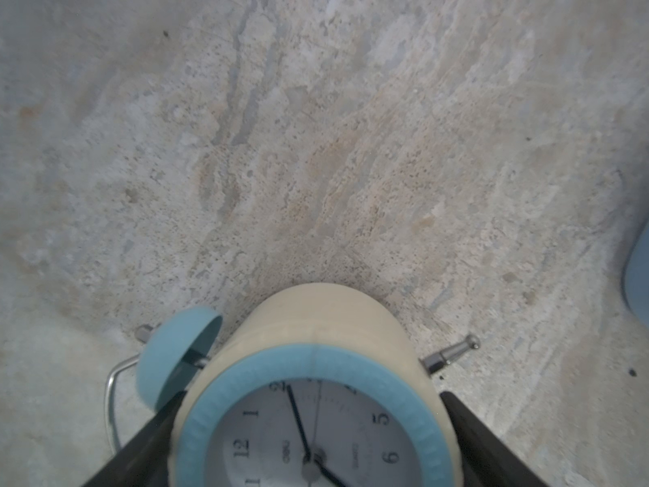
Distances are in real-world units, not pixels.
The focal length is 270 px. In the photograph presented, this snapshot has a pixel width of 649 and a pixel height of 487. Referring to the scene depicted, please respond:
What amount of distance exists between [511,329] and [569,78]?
0.348ft

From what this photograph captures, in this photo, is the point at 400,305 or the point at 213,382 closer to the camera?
the point at 213,382

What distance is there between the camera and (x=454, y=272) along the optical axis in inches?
4.88

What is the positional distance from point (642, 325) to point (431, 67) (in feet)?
0.49

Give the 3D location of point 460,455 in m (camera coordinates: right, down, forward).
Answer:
(0.039, 0.057, 0.078)

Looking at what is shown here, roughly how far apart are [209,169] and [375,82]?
0.257 ft

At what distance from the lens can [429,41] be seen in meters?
0.12

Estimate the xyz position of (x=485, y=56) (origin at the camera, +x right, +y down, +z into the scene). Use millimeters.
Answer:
(68, -74, 117)

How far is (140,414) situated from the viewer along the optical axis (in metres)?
0.12

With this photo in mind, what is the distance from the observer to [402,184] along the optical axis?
0.394 feet

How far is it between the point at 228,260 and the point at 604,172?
0.561 ft

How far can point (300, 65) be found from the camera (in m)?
0.11

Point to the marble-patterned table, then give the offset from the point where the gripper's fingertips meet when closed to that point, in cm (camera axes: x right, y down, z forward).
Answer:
[275, 148], offset (-2.0, -8.9, 2.2)

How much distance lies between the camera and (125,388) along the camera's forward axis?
0.402ft

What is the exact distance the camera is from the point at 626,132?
122 mm

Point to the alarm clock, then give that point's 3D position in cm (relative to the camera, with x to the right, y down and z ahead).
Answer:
(318,324), at (-0.2, 2.2, 7.7)

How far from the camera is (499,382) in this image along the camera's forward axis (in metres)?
0.13

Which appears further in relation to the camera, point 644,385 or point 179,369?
point 644,385
